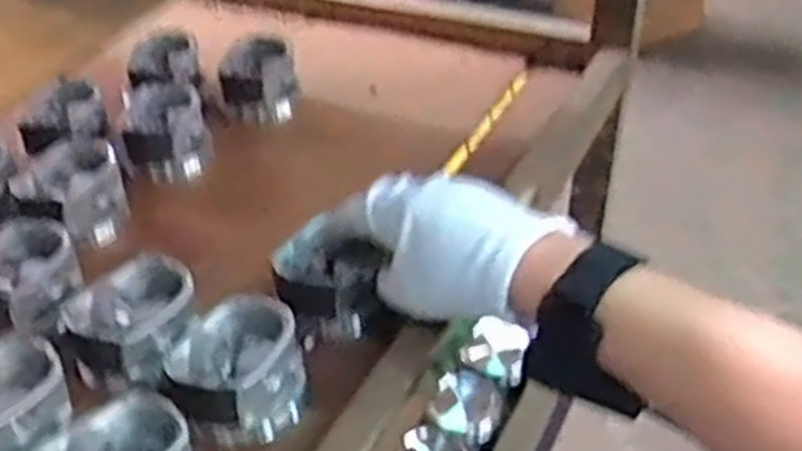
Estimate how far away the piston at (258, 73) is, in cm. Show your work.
Edge pixels: (259, 33), (260, 124)
Real size: about 8.0 cm
Apparent size = sqrt((260 - 259)^2 + (124 - 33)^2) = 91 px
Focal length: about 940 px
Depth = focal length * real size / apparent size = 940 * 8.0 / 91 = 82.6 cm
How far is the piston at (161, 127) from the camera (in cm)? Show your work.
Edge pixels: (165, 83), (165, 184)
Real size: about 8.1 cm
Apparent size = 184 - 83 = 101 px
Depth = focal length * real size / apparent size = 940 * 8.1 / 101 = 75.4 cm
